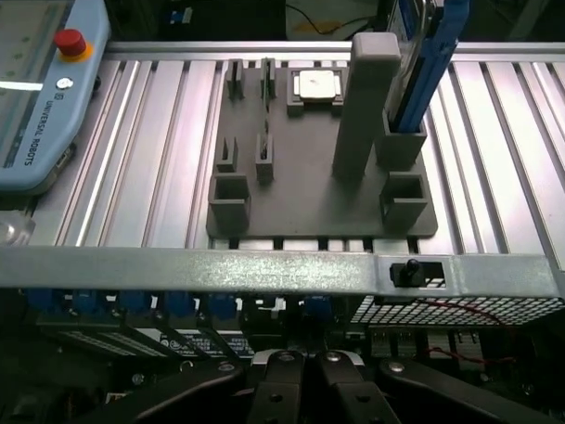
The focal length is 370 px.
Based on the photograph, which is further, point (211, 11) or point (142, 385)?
point (211, 11)

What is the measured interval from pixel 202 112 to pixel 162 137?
0.174 ft

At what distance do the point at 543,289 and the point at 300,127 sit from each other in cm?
29.2

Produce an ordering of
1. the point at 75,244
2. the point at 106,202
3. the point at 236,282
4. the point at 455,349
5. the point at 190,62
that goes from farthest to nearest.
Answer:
the point at 190,62
the point at 106,202
the point at 75,244
the point at 455,349
the point at 236,282

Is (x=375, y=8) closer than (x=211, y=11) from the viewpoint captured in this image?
No

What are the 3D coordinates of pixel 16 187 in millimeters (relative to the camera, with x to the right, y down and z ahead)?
(-244, -22, 333)

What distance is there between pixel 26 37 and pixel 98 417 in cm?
49.9

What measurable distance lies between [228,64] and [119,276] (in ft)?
1.065

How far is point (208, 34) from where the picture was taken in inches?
44.96

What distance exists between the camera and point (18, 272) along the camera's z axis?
13.6cm

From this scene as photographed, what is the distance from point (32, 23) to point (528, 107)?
58.7cm

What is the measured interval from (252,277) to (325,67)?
0.353 metres

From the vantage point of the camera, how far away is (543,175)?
0.357 m

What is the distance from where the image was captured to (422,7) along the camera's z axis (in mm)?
255

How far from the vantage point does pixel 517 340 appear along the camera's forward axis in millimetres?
253

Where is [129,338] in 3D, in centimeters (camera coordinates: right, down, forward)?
(-8.2, 6.7, 19.4)

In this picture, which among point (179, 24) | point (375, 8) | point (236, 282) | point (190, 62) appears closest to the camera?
point (236, 282)

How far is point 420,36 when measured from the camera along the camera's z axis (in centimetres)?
25.8

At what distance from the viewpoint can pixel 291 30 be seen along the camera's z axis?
1.502m

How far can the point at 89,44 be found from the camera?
413mm

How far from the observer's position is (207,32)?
1.150m

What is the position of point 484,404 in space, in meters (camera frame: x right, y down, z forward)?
(0.046, 0.044, 0.081)
